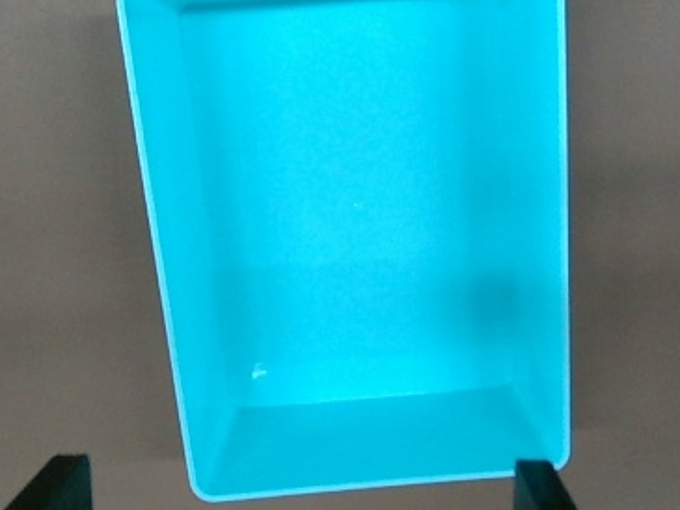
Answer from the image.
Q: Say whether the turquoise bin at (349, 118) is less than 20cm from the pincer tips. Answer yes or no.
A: No
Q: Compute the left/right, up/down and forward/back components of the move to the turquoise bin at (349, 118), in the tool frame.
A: 0.9cm to the right, 8.5cm up and 28.7cm forward
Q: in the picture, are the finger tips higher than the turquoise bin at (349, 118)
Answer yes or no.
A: No
